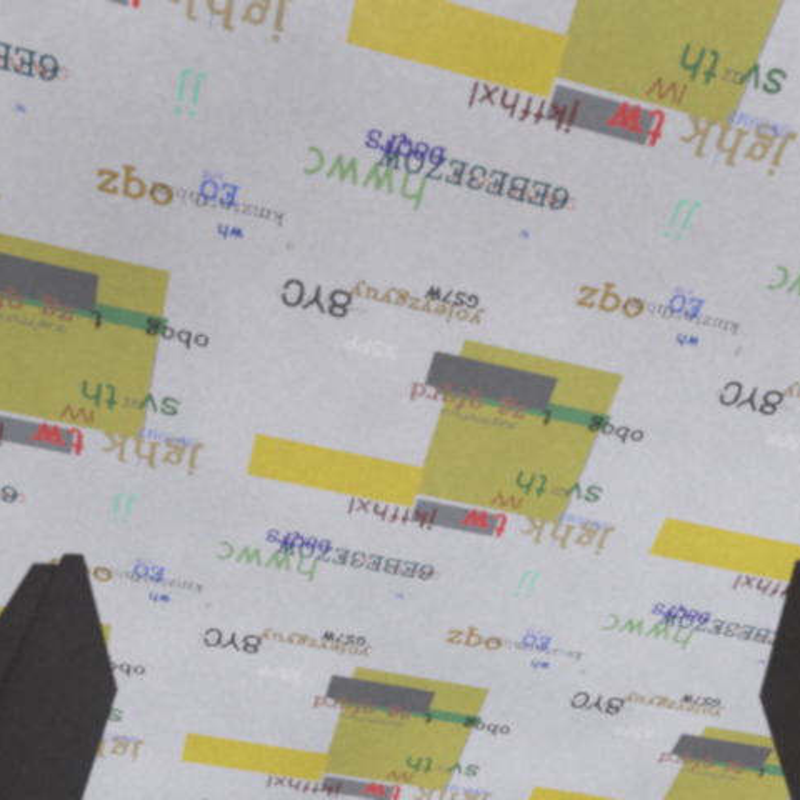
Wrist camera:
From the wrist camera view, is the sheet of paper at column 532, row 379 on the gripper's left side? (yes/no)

No

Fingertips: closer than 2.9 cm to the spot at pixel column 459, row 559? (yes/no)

No

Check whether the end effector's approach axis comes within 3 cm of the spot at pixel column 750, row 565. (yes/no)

No

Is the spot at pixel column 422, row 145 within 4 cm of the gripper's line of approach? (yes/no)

Yes

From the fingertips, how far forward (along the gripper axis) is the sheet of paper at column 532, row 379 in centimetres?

5.2 cm

